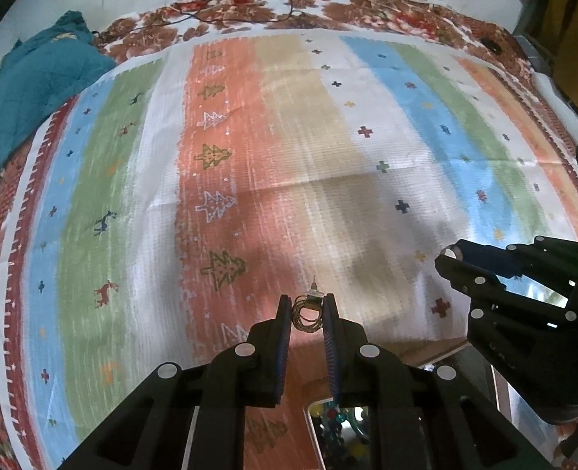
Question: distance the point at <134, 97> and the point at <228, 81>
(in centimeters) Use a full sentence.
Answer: The estimated distance from the point at <228, 81> to the point at <134, 97> is 17.6 cm.

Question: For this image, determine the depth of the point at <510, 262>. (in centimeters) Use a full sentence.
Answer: Looking through the camera, the point at <510, 262> is about 11.8 cm away.

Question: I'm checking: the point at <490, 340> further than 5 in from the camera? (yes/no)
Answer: no

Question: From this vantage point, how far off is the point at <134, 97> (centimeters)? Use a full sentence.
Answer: The distance from the camera to the point at <134, 97> is 33.3 cm.

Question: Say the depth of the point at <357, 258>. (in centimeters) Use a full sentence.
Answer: Looking through the camera, the point at <357, 258> is about 23.0 cm away.

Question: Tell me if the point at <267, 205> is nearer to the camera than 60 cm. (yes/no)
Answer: yes

